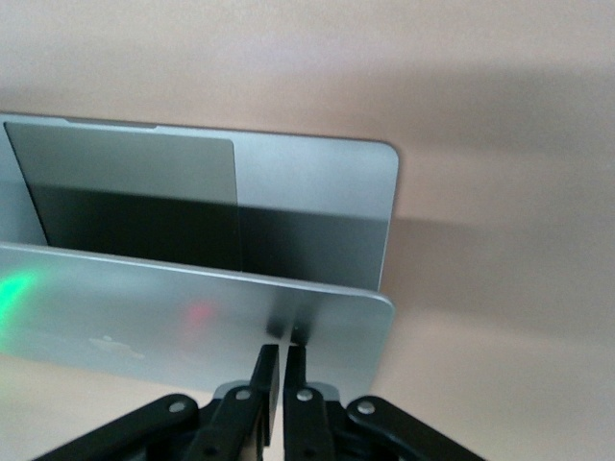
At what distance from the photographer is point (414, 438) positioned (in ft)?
0.315

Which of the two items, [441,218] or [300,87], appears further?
[441,218]

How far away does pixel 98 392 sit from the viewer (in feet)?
1.093

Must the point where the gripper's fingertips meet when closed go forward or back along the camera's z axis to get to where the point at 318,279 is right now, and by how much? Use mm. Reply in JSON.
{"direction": "forward", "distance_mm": 61}

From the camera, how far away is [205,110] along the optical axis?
0.641ft

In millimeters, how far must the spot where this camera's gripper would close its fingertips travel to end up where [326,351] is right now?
19

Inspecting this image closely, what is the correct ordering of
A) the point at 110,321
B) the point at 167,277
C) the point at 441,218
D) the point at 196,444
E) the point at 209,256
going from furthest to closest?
the point at 209,256 > the point at 441,218 > the point at 110,321 > the point at 167,277 > the point at 196,444

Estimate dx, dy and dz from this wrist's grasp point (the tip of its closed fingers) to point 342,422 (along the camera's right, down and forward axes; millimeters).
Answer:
(21, -3, -53)

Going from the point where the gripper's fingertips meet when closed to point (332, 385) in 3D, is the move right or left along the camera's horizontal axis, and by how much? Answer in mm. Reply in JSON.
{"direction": "right", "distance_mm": 21}

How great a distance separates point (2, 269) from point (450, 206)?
22.2 centimetres

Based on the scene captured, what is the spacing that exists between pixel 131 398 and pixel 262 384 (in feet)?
0.867

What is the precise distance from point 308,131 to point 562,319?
189 millimetres

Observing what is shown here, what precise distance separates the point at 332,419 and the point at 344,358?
0.054m

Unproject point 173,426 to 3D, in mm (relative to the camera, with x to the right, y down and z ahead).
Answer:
(-38, 54, 103)

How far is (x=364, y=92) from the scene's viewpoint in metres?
0.179

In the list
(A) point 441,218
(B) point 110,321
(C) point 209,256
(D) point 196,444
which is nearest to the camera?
(D) point 196,444

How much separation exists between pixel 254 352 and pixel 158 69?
0.493 ft

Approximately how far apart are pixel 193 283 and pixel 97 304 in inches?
2.05

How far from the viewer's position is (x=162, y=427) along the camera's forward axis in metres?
0.101

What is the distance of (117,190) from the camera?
8.61 inches

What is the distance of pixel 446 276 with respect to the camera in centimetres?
22.1

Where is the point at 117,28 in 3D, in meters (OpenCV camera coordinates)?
(-0.095, -0.101, 0.183)

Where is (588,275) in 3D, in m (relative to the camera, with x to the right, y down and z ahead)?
(0.156, 0.024, 0.207)

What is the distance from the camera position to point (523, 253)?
0.206 meters

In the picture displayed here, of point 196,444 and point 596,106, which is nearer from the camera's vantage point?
point 196,444

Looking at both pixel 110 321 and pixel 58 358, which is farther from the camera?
pixel 58 358

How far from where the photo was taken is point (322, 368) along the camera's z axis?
0.173 m
